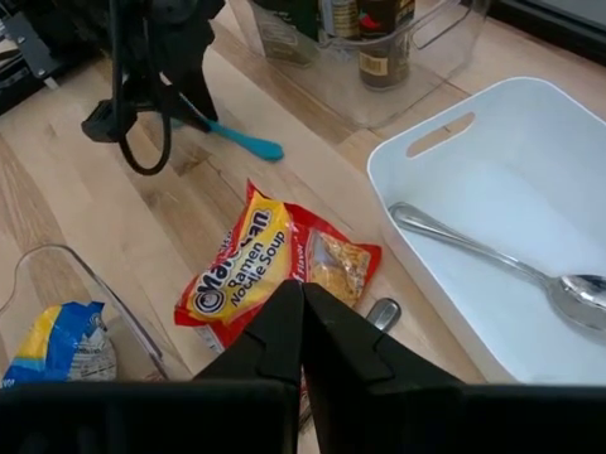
What's the distance to the spot at column 261, row 162 from the camera position? Answer: 40.4 cm
What's the camera's distance to the thin blue utensil near column 245, row 136? Answer: 42.1 cm
in the picture how much farther away the spot at column 419, row 111 is than the metal spoon near column 516, row 257 Answer: 8.6 cm
Distance, the metal spoon near column 516, row 257 to the orange-and-yellow ramen packet near column 270, row 257? Answer: 18.3 cm
Can you tell how far the spot at column 157, row 290 is from the camera? Answer: 35.1 cm
How much distance separates the camera from the orange-and-yellow ramen packet near column 270, row 257? Answer: 28.0 cm
What's the distance to the spot at column 32, row 42 from the camera position? Answer: 54.3 cm
